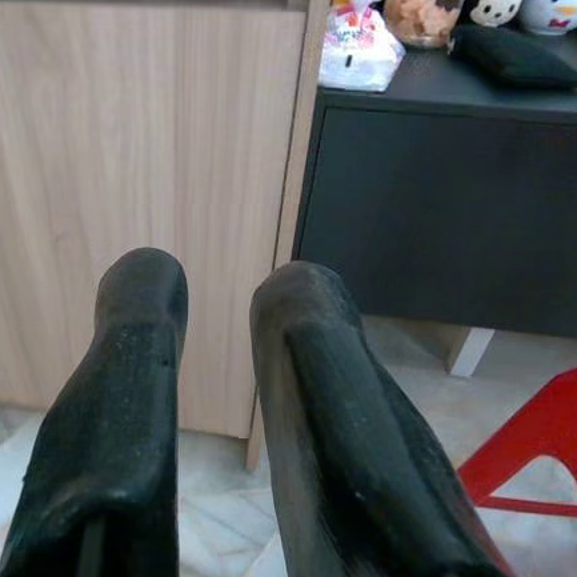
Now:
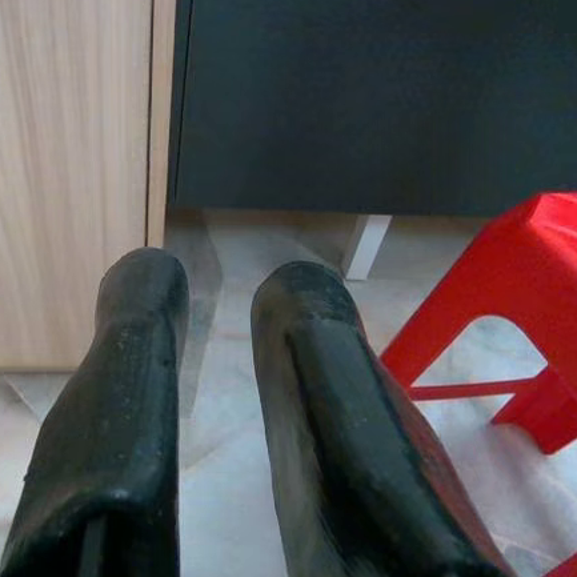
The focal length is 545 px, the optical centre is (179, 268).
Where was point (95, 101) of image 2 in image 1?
[235, 247]
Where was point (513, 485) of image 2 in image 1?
out of view
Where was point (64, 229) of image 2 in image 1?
[200, 328]
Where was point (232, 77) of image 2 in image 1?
[348, 211]
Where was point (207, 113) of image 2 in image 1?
[324, 236]
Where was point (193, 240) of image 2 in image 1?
hidden
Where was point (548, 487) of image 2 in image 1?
out of view
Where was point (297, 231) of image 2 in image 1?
[406, 320]
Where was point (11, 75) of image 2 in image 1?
[177, 226]
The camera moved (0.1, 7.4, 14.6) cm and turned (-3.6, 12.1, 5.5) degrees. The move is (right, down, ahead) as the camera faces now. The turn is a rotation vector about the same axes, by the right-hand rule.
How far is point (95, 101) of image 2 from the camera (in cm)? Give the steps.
Same point in image 1: (235, 247)
Lens distortion: small
With the camera's turn undone = (235, 247) rotated by (3.6, -12.1, -5.5) degrees = (116, 213)
Parallax in y = 213 - 101 = 112 px
Pixels from centre = 213 - 268 = -55 px
Depth = (focal length · move down - pixels from centre · move ahead) / parallax = (545 · 7.4 - (-55) · 14.6) / 112 = (4033 - (-803)) / 112 = 4836 / 112 = 43.2 cm
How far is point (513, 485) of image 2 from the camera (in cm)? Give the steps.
Same point in image 1: out of view, so can't triangulate
Depth by eye ≈ 71.5 cm
